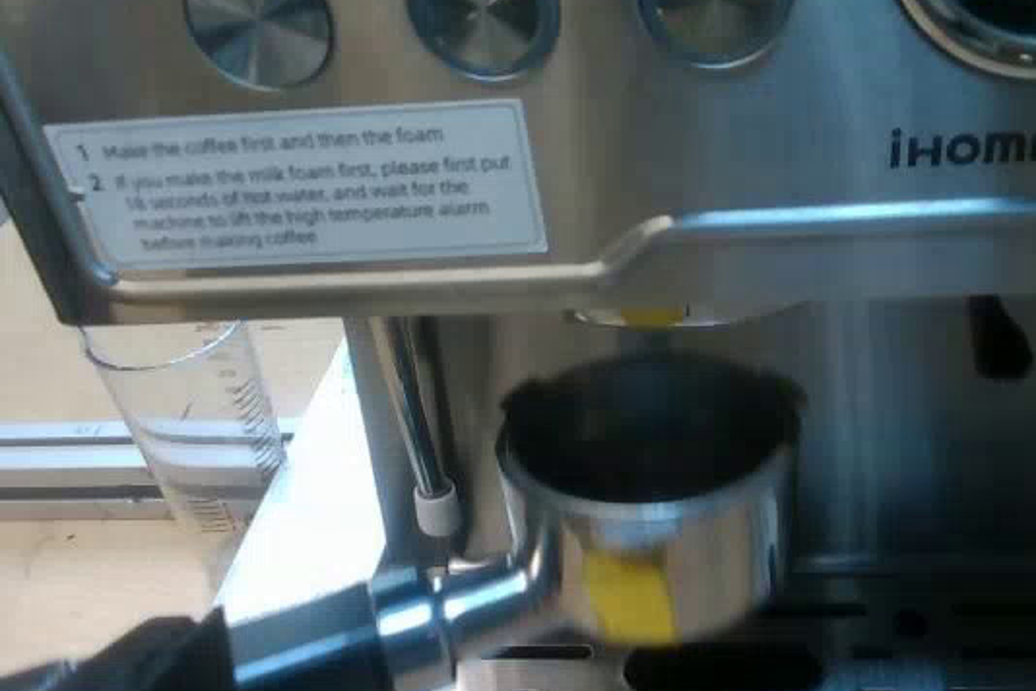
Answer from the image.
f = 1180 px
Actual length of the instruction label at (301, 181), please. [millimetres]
Maybe 70 mm.
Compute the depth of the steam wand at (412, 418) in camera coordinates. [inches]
Estimated at 13.4 in.
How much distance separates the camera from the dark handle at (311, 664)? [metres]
The depth is 0.221 m.
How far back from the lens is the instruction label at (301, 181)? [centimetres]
I'd estimate 17.9 cm.
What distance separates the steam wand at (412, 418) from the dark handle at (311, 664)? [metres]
About 0.128 m.
